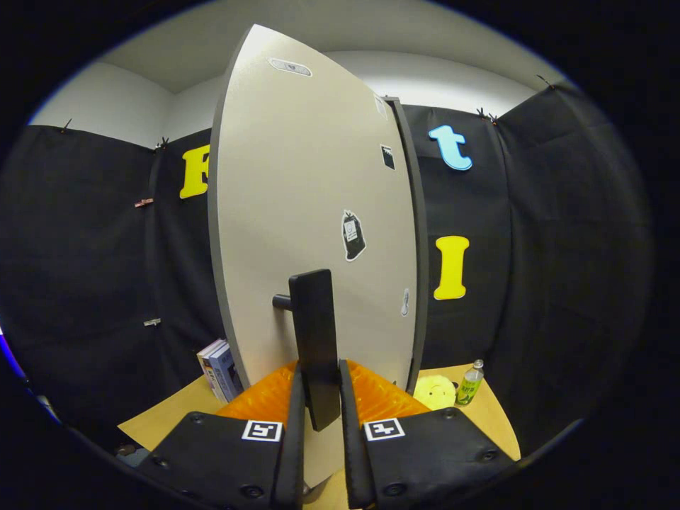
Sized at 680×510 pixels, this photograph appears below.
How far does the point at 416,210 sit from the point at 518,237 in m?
0.755

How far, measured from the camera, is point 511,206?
0.800m

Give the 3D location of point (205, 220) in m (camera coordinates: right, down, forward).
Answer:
(-0.569, -0.175, 0.861)

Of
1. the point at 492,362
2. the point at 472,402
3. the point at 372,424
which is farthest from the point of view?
the point at 492,362

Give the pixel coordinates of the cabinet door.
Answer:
(297, 183)

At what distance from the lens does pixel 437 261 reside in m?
0.872

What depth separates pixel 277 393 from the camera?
92 mm

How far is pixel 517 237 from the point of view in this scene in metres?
0.780

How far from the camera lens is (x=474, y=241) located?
844mm

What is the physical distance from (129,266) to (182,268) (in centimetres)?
28.6

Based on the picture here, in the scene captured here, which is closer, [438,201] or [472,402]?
[472,402]

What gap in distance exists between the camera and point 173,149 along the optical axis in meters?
0.835

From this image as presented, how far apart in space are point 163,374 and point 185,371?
0.445 feet

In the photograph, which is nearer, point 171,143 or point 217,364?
point 217,364

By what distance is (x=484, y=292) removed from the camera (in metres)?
0.853

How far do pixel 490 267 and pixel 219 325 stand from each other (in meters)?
1.213

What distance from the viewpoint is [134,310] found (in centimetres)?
71.8

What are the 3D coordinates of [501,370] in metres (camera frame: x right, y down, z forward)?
(0.779, 0.604, 0.755)
